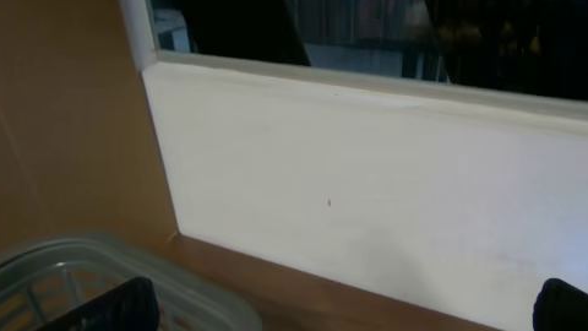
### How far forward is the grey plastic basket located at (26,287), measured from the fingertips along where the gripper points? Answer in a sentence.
The approach depth from the fingertips to the grey plastic basket is about 22.8 cm.

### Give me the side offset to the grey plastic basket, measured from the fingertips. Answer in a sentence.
Seen from the wrist camera, the grey plastic basket is offset from the fingertips by 31.9 cm to the left.

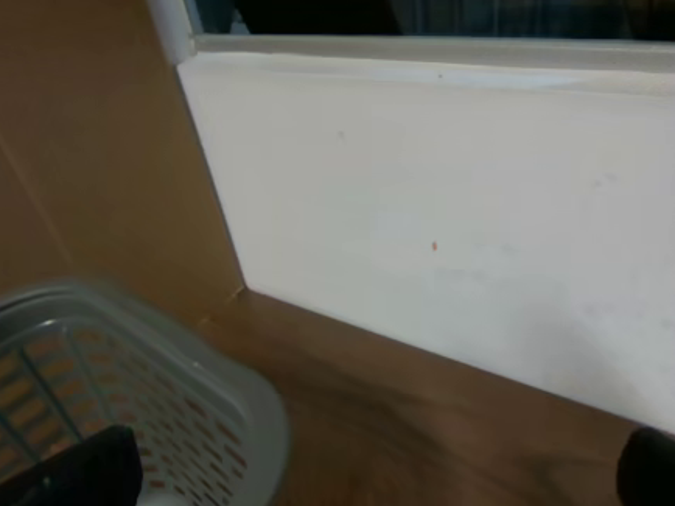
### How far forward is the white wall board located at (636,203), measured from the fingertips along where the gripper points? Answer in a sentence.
The approach depth from the fingertips to the white wall board is about 34.3 cm.

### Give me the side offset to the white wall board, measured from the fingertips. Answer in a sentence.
Seen from the wrist camera, the white wall board is offset from the fingertips by 22.3 cm to the right.

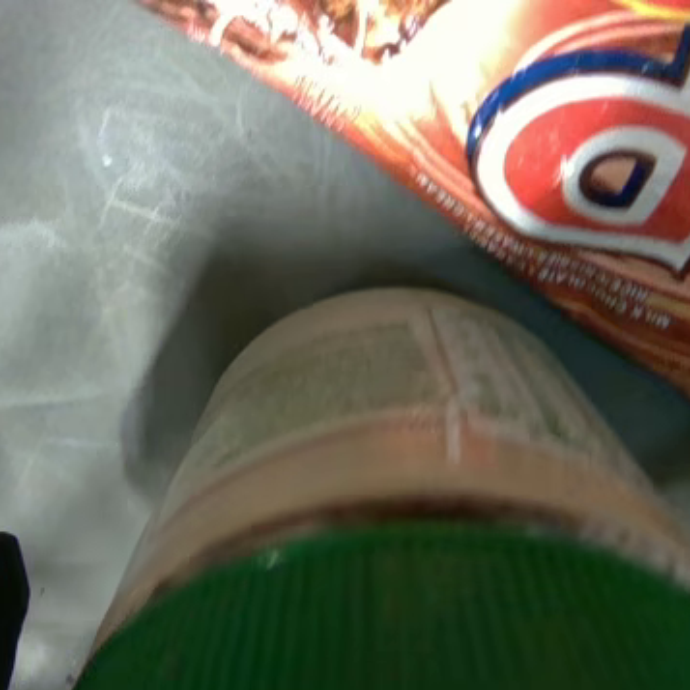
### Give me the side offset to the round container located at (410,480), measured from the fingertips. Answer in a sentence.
Seen from the wrist camera, the round container is offset from the fingertips by 1.0 cm to the right.

